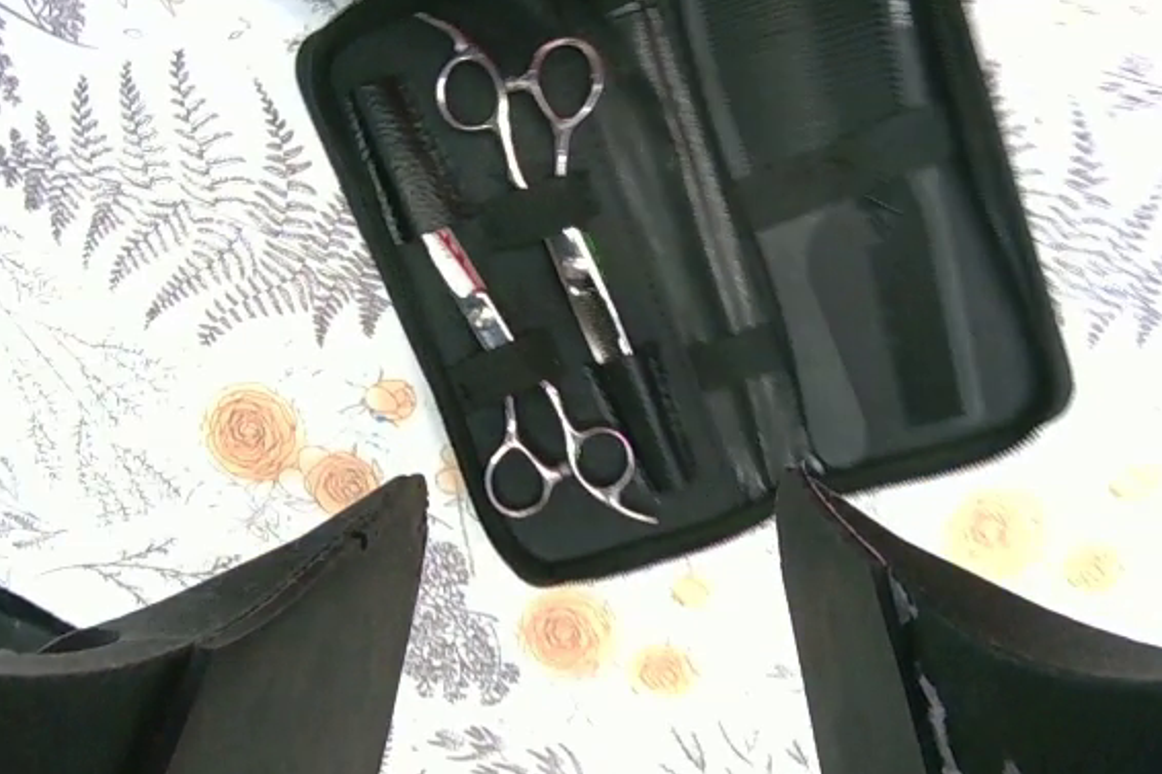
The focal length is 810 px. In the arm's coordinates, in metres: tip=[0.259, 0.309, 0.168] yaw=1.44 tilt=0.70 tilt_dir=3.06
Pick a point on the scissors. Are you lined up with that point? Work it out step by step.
Scissors: pixel (458, 274)
Going straight down, the gripper lands at: (620, 375)
Offset right in the image ≈ -0.057 m
Offset up in the image ≈ 0.036 m
Image right, in the arm's axes = (cos(yaw), sin(yaw)) = (cos(1.44), sin(1.44)) = (0.130, 0.991)
Image up, in the arm's axes = (-sin(yaw), cos(yaw)) = (-0.991, 0.130)
Move = offset right · image right + offset up · image up = -0.057 · (0.130, 0.991) + 0.036 · (-0.991, 0.130) = (-0.043, -0.052) m
New position = tip + move = (0.259, 0.309) + (-0.043, -0.052) = (0.216, 0.257) m
Distance to move = √((-0.043)² + (-0.052)²) = 0.067 m
Lined up (within 0.02 m)? 0.067 ≥ 0.02, so no
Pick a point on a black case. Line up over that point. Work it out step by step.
Black case: pixel (809, 237)
Going straight down, the gripper lands at: (620, 375)
Offset right in the image ≈ 0.064 m
Offset up in the image ≈ 0.049 m
Image right, in the arm's axes = (cos(yaw), sin(yaw)) = (cos(1.44), sin(1.44)) = (0.130, 0.991)
Image up, in the arm's axes = (-sin(yaw), cos(yaw)) = (-0.991, 0.130)
Move = offset right · image right + offset up · image up = 0.064 · (0.130, 0.991) + 0.049 · (-0.991, 0.130) = (-0.040, 0.070) m
New position = tip + move = (0.259, 0.309) + (-0.040, 0.070) = (0.219, 0.379) m
Distance to move = √((-0.040)² + 0.070²) = 0.081 m
Already lined up (within 0.02 m)? 0.081 ≥ 0.02, so no
